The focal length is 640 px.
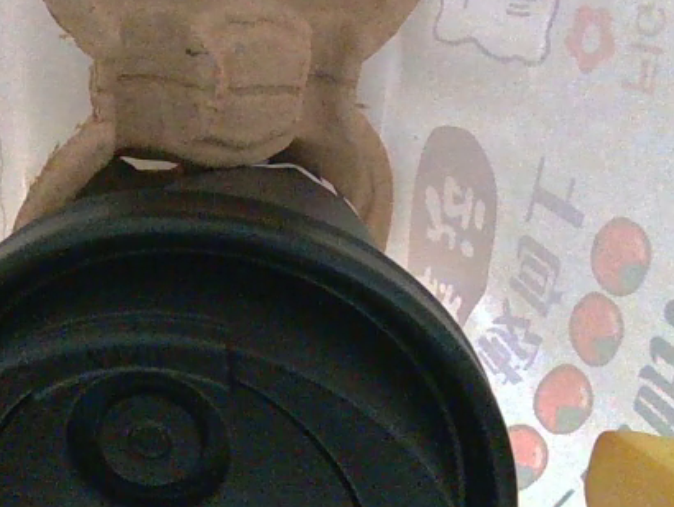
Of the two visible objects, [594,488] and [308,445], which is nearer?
[308,445]

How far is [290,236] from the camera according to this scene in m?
0.085

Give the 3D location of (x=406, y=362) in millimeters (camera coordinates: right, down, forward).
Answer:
(9, 15, 89)

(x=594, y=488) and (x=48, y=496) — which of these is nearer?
(x=48, y=496)

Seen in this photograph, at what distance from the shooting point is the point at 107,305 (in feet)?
0.252

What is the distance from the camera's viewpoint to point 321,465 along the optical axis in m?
0.076

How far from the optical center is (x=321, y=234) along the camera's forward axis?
8.8 cm

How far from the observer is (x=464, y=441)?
0.095 meters

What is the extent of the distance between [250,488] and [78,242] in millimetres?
38

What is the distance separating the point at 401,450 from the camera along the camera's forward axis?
7.6cm

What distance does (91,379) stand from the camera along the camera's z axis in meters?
0.071

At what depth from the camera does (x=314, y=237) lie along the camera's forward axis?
8.6cm

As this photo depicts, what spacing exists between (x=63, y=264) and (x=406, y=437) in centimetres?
4.9

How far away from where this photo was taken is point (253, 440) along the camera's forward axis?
7.4 cm

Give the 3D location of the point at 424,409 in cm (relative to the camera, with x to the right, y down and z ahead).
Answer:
(1.1, 2.0, 8.7)

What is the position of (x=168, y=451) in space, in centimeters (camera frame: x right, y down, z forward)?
(-2.1, 2.4, 7.7)

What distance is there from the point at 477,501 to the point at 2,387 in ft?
0.224

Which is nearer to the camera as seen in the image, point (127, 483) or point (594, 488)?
point (127, 483)

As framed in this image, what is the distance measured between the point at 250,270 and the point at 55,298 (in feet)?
0.085
